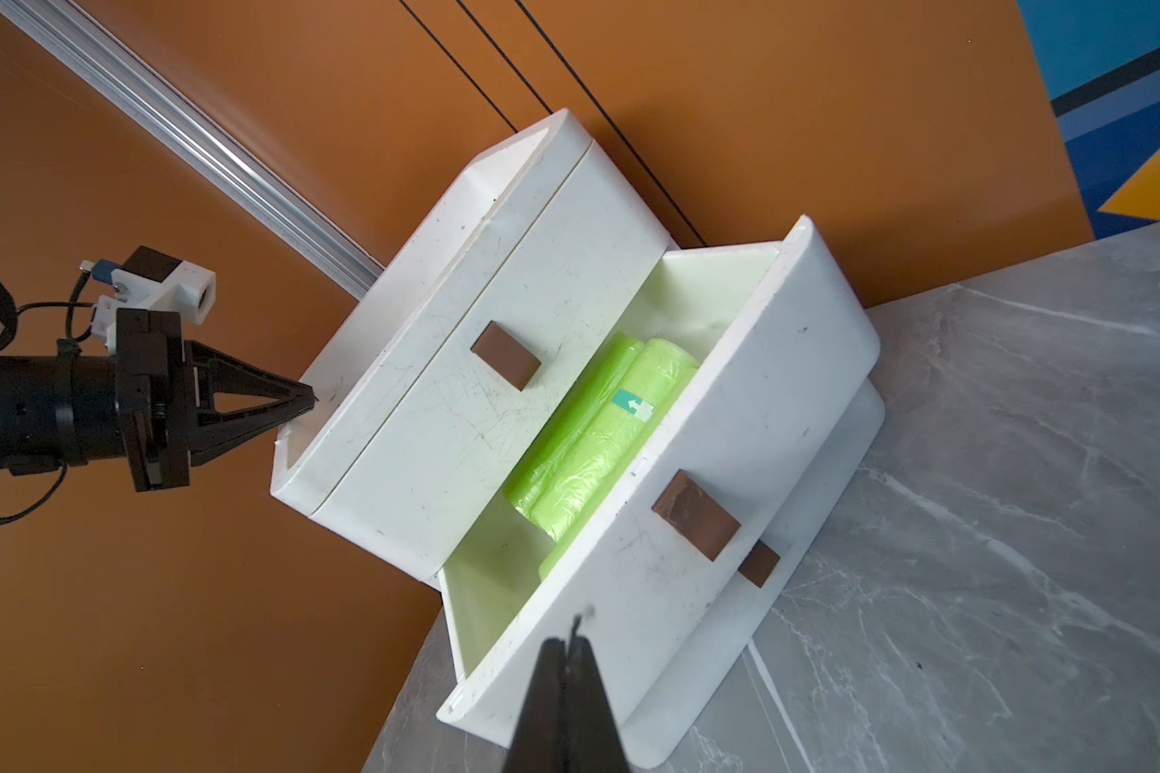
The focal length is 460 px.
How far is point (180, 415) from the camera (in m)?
0.280
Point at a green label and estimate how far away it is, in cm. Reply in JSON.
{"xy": [625, 400], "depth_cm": 28.1}
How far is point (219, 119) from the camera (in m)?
0.533
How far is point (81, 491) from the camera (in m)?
0.446
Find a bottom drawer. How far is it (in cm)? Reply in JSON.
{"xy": [762, 312], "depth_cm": 20.1}
